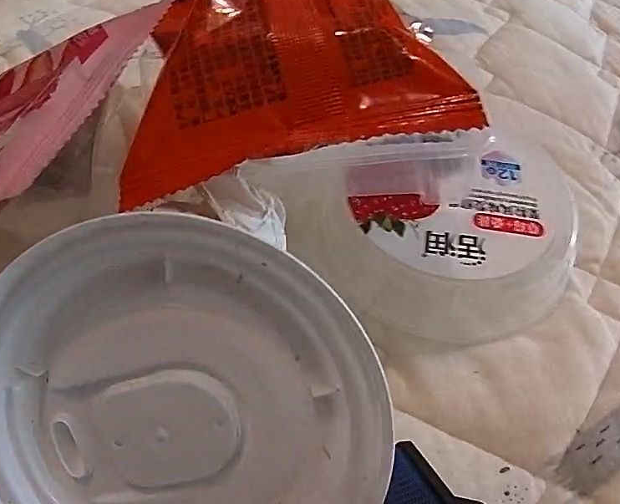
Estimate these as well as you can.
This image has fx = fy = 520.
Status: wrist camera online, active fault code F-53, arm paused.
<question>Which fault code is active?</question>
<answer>Fault code F-53</answer>
<question>what is distance of the pink wrapper at column 36, row 119 to the camera</question>
<answer>11.1 centimeters.</answer>
<question>distance camera the orange wrapper at column 292, row 70</question>
<answer>11.0 centimeters.</answer>
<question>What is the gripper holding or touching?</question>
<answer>No gripper is clearly visible, so it can't be seen holding or touching anything.</answer>
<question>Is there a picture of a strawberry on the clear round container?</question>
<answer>Yes, there is.</answer>
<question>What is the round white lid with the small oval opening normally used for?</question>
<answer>It is normally used to cover a cup of drink while letting someone sip through the opening.</answer>
